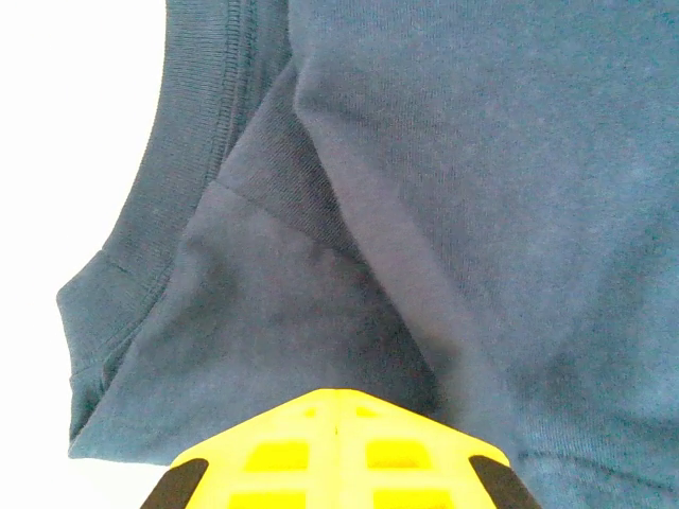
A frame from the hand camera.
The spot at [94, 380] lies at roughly 14 centimetres from the camera.
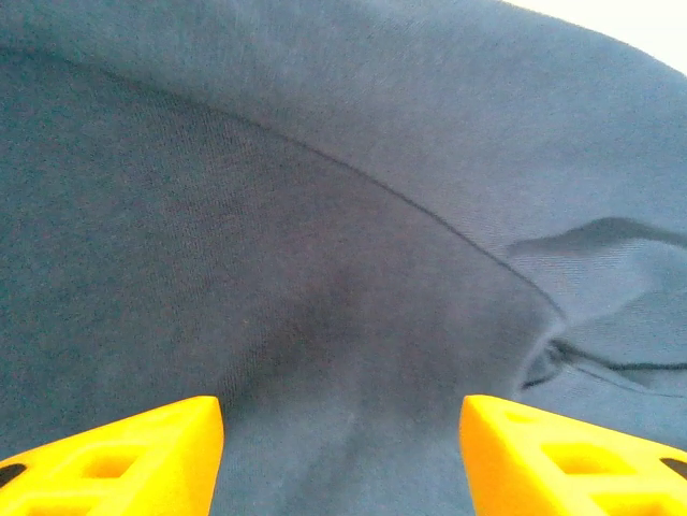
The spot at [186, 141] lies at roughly 11 centimetres from the camera.
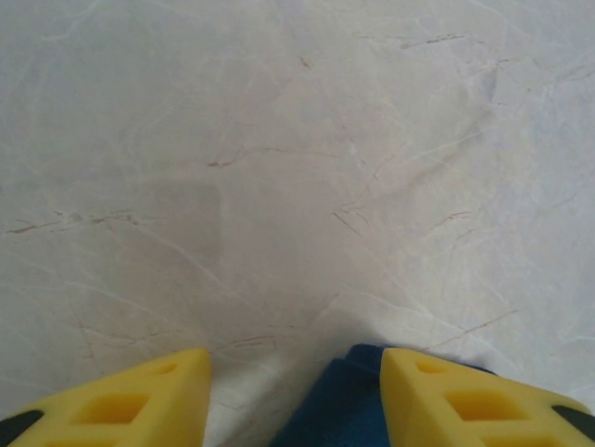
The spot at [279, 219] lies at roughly 10 centimetres from the camera.
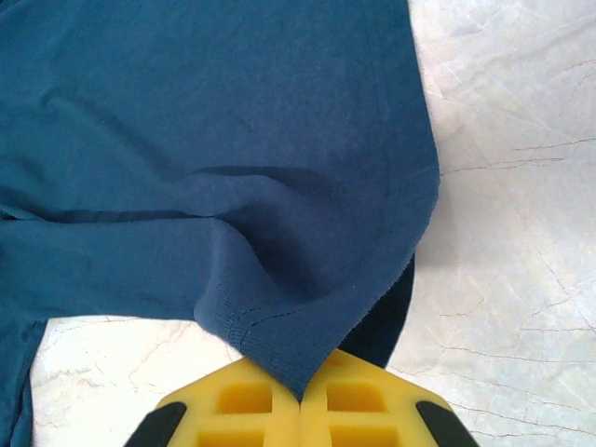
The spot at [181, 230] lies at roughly 25 centimetres from the camera.
